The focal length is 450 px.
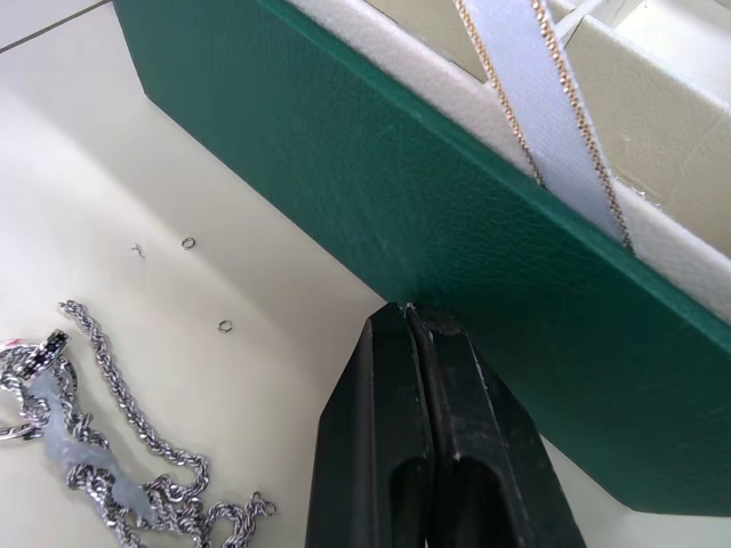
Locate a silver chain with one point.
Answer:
(101, 483)

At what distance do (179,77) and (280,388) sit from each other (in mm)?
77

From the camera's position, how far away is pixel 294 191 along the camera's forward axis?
10.6 centimetres

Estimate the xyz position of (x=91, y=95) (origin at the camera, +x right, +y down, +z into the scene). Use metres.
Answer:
(-0.081, -0.052, 0.132)

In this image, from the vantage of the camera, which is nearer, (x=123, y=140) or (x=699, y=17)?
(x=123, y=140)

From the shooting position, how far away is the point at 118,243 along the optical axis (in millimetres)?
112

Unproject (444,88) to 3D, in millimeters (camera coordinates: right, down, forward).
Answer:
(11, -25, 61)

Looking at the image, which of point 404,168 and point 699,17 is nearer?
point 404,168

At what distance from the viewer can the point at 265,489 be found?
0.09 meters

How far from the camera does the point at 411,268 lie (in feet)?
0.29

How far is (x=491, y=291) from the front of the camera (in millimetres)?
75

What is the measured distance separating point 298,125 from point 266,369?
5.4cm

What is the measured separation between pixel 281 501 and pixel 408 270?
0.177 ft

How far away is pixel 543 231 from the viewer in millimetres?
62

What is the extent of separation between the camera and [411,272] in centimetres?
9.1

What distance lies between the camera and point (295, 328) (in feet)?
0.36

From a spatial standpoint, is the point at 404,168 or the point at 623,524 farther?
the point at 623,524

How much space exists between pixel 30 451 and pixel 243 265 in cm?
5.8
